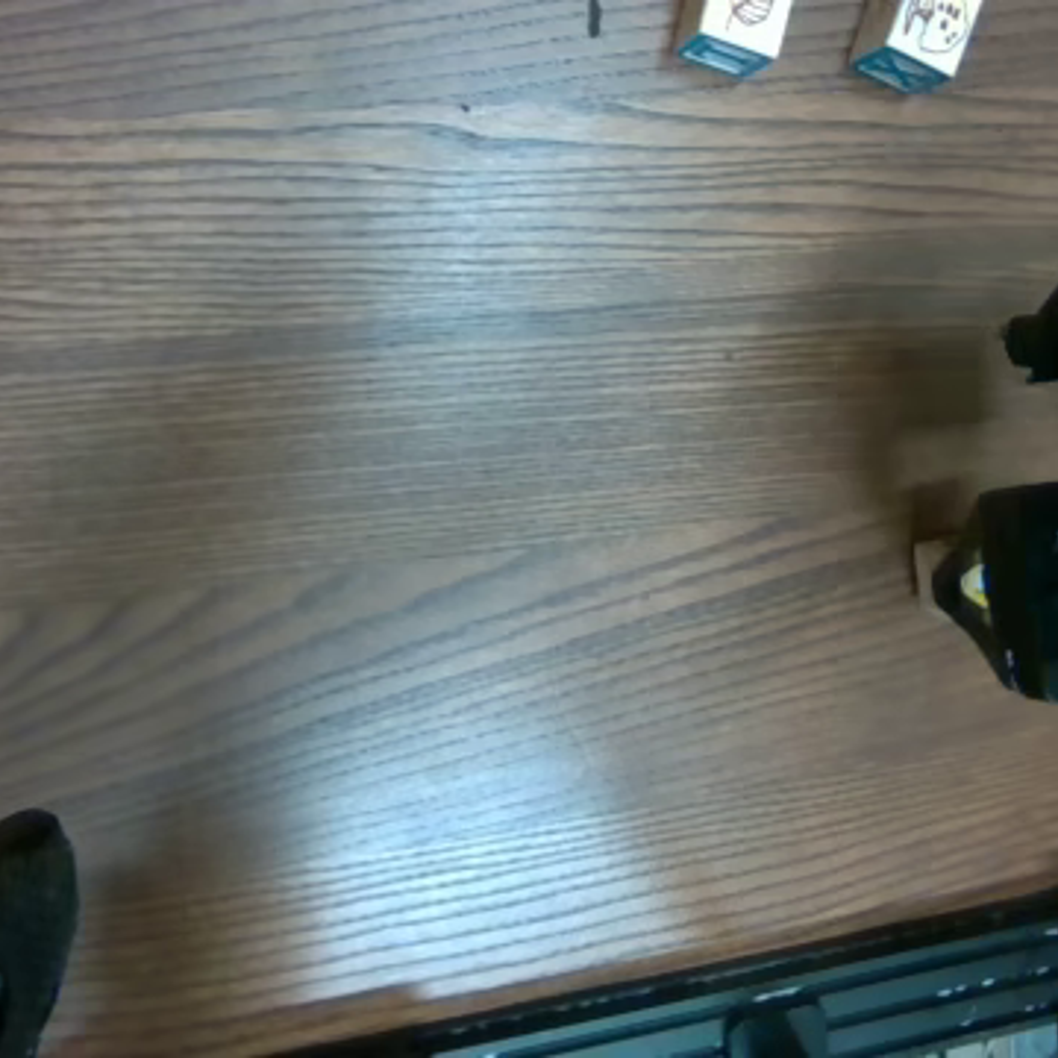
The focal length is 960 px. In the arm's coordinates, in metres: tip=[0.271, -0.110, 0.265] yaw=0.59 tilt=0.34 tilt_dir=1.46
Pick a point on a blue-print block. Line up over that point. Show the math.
Blue-print block: pixel (886, 63)
Going straight down, the gripper lands at: (394, 478)
Gap right in the picture ≈ 0.180 m
Gap up in the picture ≈ 0.152 m
Picture right, in the arm's axes = (cos(yaw), sin(yaw)) = (cos(0.59), sin(0.59)) = (0.831, 0.556)
Picture up, in the arm's axes = (-sin(yaw), cos(yaw)) = (-0.556, 0.831)
Move = gap right × picture right + gap up × picture up = 0.180 × (0.831, 0.556) + 0.152 × (-0.556, 0.831) = (0.065, 0.226) m
Goal = tip + move = (0.271, -0.110) + (0.065, 0.226) = (0.336, 0.116) m
Length of the move = √(0.065² + 0.226²) = 0.235 m
Already lined up (within 0.02 m)? 0.235 ≥ 0.02, so no
